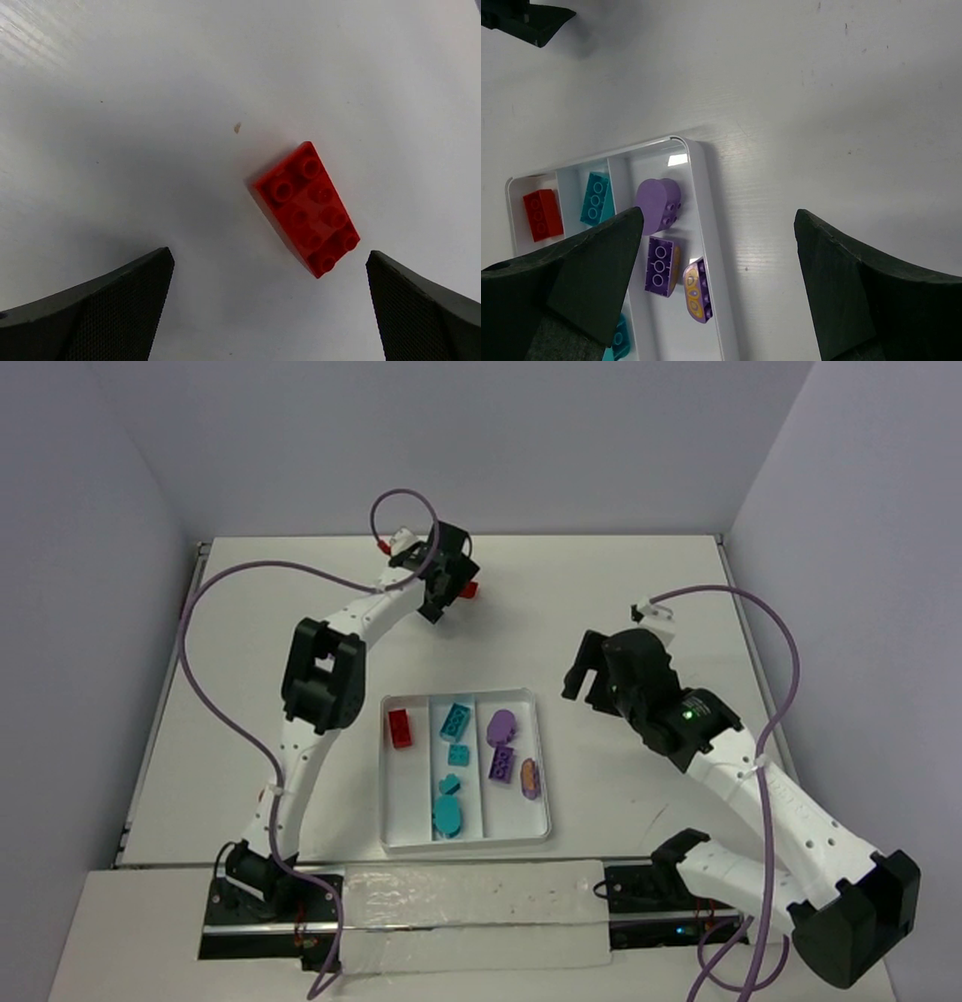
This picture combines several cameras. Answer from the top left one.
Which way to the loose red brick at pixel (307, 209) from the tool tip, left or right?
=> Right.
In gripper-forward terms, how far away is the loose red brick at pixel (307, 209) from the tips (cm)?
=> Approximately 2.0 cm.
